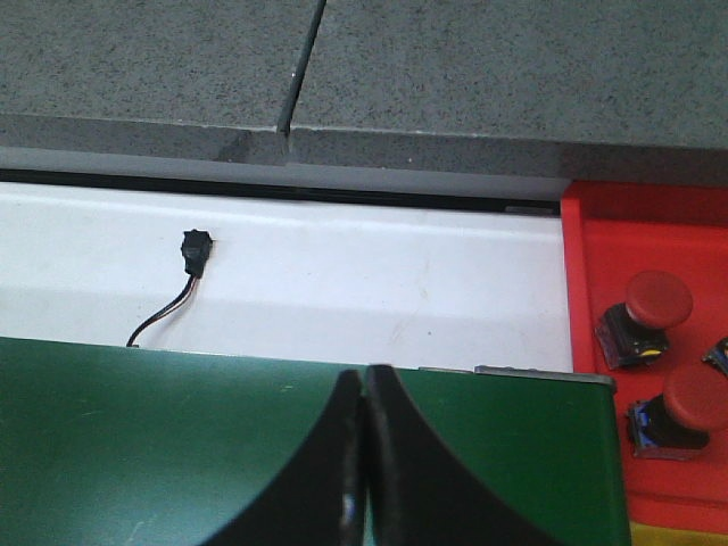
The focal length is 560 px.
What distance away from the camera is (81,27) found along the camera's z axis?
0.499 meters

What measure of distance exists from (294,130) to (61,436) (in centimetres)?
24.9

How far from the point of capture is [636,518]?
315 millimetres

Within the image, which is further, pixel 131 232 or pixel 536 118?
pixel 131 232

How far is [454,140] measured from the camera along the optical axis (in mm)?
401

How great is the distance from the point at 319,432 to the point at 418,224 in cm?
39.6

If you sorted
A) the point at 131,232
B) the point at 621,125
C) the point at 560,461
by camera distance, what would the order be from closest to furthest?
1. the point at 560,461
2. the point at 621,125
3. the point at 131,232

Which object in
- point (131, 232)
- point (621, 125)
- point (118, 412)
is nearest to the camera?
point (118, 412)

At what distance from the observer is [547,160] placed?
1.328 feet

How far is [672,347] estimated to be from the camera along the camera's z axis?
391mm

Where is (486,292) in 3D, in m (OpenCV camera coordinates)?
(0.097, 0.025, 0.433)

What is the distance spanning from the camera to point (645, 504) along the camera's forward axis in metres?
0.319

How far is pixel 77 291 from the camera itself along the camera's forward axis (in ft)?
1.506

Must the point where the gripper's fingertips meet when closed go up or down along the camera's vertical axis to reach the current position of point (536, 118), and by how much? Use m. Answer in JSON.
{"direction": "up", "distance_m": 0.132}

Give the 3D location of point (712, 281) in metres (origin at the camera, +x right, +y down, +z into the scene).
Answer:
(0.261, 0.016, 0.418)

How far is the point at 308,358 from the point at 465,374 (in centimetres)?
13.3

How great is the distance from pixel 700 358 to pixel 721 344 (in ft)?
0.083

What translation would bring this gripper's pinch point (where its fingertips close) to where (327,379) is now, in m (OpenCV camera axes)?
(-0.023, 0.038, 0.213)

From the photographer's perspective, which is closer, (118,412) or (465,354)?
(118,412)

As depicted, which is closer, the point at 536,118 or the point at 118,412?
the point at 118,412

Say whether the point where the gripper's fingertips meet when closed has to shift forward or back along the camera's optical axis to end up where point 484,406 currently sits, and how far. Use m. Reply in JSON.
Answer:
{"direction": "forward", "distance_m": 0.197}

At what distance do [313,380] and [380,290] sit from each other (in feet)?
0.422

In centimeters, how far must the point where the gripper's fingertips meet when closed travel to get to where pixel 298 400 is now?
21.6

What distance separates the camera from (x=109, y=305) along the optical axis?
1.475 ft

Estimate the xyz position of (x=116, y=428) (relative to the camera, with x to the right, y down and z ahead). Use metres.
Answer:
(-0.140, 0.097, 0.324)

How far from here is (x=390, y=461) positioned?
3.09 inches

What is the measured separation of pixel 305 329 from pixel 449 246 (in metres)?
0.136
